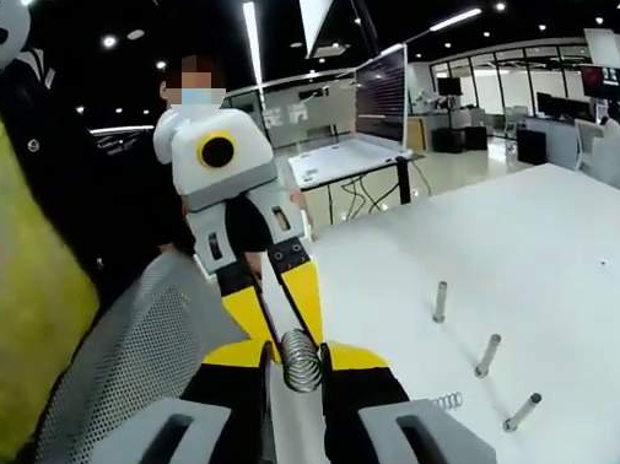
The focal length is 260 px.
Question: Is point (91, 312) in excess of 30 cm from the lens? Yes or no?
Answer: No

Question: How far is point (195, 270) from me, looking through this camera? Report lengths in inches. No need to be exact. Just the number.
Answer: 12

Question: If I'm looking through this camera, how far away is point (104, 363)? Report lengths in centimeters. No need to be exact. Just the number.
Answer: 14

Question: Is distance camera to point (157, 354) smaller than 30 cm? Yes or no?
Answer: Yes

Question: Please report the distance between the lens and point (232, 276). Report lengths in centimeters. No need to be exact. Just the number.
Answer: 15

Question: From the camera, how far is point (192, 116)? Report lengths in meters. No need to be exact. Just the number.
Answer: 0.17

